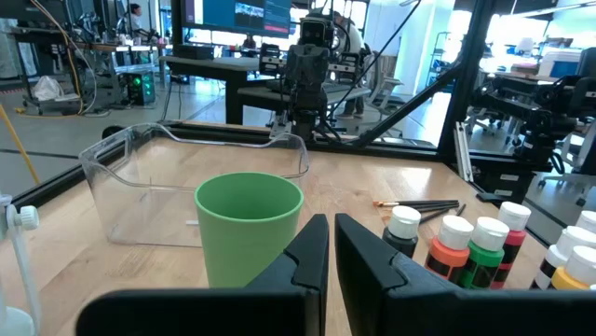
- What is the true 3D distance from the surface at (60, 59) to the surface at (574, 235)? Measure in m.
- 4.90m
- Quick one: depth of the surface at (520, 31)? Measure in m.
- 4.07m
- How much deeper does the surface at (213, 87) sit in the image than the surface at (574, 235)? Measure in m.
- 4.76m
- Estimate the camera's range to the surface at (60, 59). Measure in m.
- 3.68m
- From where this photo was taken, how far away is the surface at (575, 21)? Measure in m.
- 3.78m
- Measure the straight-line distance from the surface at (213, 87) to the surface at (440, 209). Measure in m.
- 5.05m
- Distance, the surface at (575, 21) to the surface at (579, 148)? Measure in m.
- 1.94m
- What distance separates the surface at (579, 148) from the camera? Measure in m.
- 3.01m
